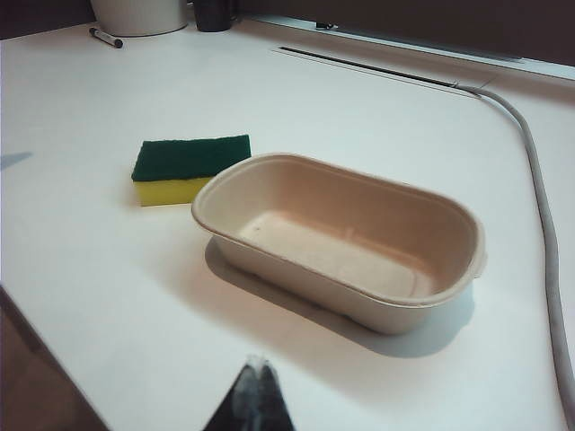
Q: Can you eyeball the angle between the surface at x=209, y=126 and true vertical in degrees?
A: 90°
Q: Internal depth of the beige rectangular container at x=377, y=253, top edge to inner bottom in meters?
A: 0.050 metres
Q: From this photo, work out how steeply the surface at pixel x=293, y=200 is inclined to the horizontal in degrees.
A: 70°
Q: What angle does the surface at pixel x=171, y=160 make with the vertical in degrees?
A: 90°
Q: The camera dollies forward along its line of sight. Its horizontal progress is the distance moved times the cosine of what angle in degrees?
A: 37°
